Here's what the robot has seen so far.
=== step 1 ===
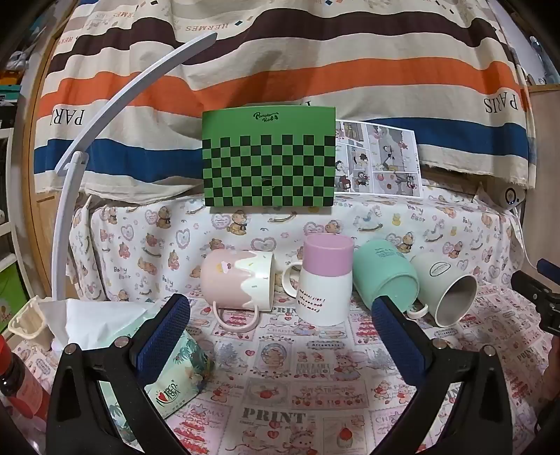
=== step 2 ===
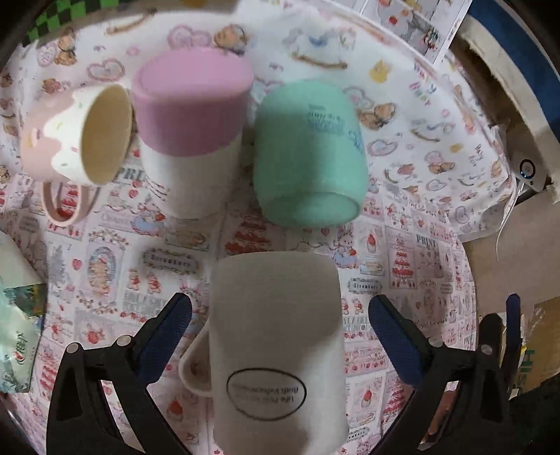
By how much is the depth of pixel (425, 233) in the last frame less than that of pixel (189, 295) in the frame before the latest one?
6.3 cm
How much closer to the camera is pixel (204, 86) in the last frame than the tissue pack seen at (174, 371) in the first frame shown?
6.2 cm
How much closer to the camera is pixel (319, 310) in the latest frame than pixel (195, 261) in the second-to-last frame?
22.4 cm
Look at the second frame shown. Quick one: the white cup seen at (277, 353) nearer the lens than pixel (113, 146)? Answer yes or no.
yes
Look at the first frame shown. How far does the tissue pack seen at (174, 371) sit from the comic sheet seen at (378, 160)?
approx. 45.5 cm
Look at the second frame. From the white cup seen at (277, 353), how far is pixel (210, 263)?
approx. 9.5 cm
